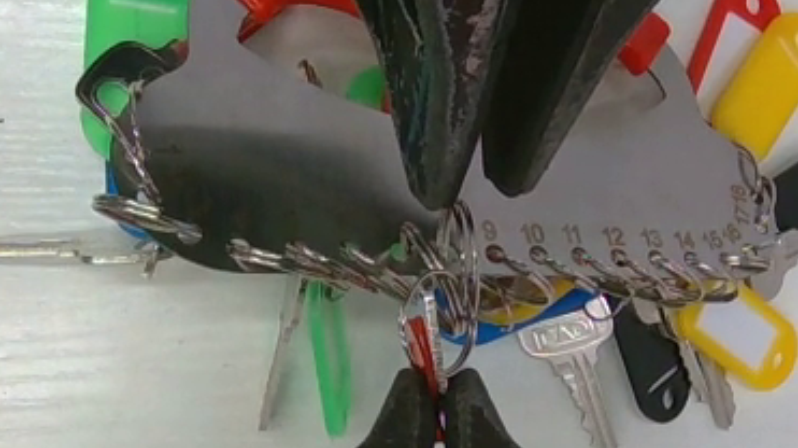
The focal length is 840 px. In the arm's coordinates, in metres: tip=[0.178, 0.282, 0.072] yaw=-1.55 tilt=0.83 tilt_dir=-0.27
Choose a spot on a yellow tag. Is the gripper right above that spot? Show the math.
Yellow tag: at (777, 74)
Going straight down, the gripper lands at: (371, 334)
Gap right in the picture ≈ 0.109 m
Gap up in the picture ≈ 0.067 m
Picture right, in the arm's axes = (cos(yaw), sin(yaw)) = (cos(-1.55), sin(-1.55)) = (0.021, -1.000)
Picture up, in the arm's axes = (-sin(yaw), cos(yaw)) = (1.000, 0.021)
Move = gap right × picture right + gap up × picture up = 0.109 × (0.021, -1.000) + 0.067 × (1.000, 0.021) = (0.069, -0.108) m
Goal = tip + move = (0.178, 0.282) + (0.069, -0.108) = (0.247, 0.174) m
Length of the move = √(0.069² + (-0.108)²) = 0.128 m
Lined up (within 0.02 m)? 0.128 ≥ 0.02, so no
